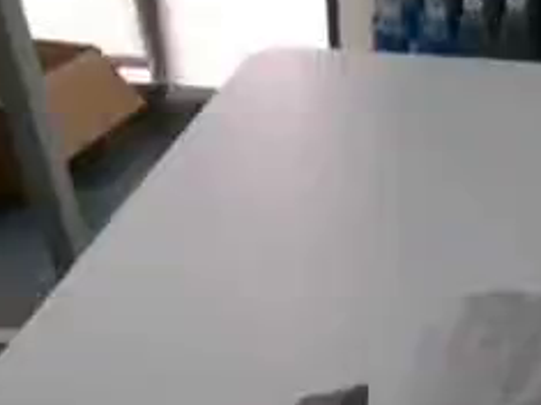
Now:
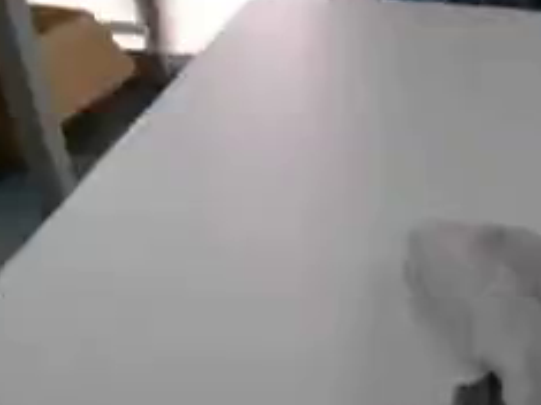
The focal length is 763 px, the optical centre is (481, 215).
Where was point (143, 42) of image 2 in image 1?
[150, 75]
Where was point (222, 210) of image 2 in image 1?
[220, 281]
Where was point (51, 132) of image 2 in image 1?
[59, 173]
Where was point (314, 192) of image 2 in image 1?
[310, 259]
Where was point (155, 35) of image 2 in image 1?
[161, 68]
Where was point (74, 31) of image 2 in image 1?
[81, 67]
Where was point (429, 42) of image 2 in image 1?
[424, 97]
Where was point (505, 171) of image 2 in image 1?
[498, 233]
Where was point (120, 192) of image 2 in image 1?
[121, 263]
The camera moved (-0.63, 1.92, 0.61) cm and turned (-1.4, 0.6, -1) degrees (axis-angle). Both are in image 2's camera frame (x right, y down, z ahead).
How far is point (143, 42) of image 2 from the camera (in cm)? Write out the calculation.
Match in image 1: (150, 75)
Lens distortion: small
Corrected for the turn = (150, 75) rotated by (1.4, -0.6, 1) degrees = (141, 49)
Parallax in y = 49 − 42 = 7 px, too small to triangulate
Depth by eye ≈ 206.6 cm
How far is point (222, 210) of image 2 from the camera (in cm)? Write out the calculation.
Match in image 1: (220, 281)
Lens distortion: small
Corrected for the turn = (220, 281) rotated by (1.4, -0.6, 1) degrees = (211, 258)
Parallax in y = 258 − 210 = 48 px
Pixels from centre = 258 − 215 = 43 px
Depth = (focal length × move down − pixels from centre × move ahead) ÷ parallax = (763 × 1.92 − 43 × 0.61) ÷ 48 = (1464.96 − 26.23) ÷ 48 = 1438.73 ÷ 48 = 30.0 cm
